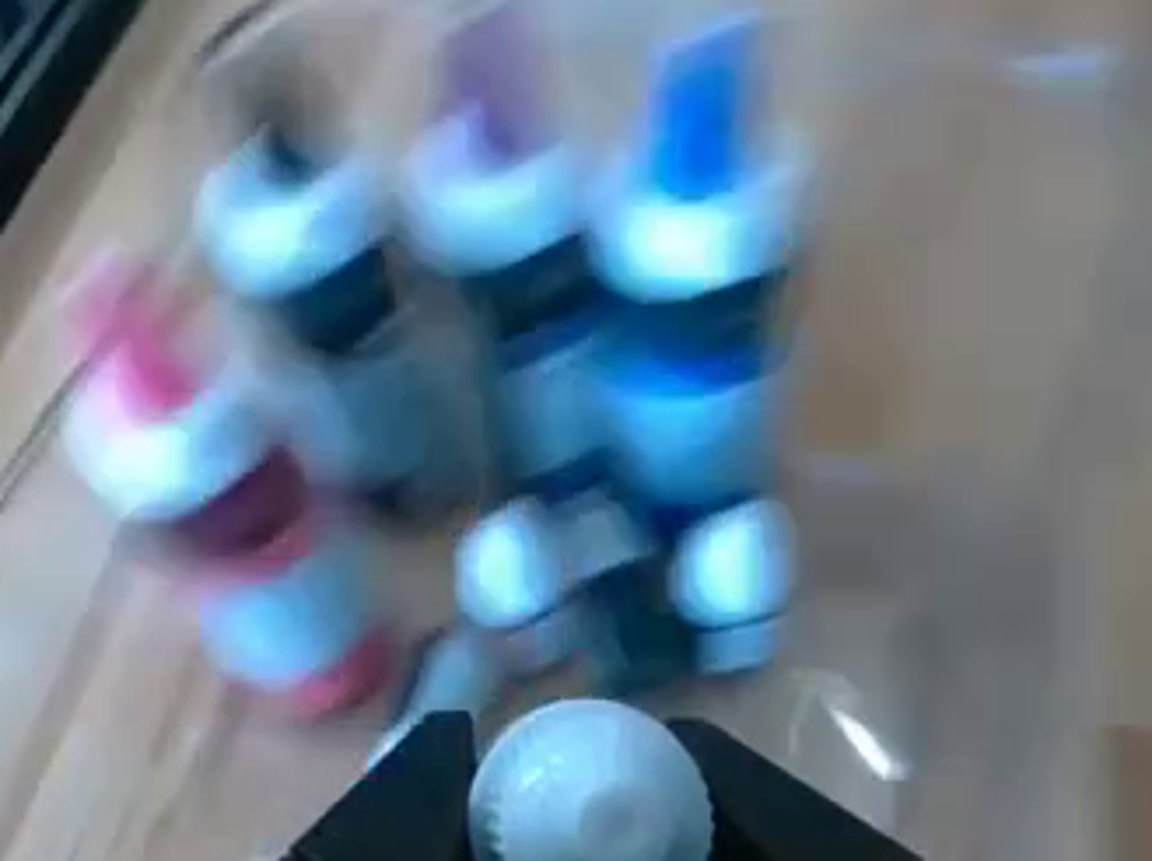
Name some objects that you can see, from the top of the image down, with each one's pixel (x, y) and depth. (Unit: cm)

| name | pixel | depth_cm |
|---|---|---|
| blue ink bottle | [695, 239] | 19.2 |
| pink ink bottle | [278, 586] | 21.4 |

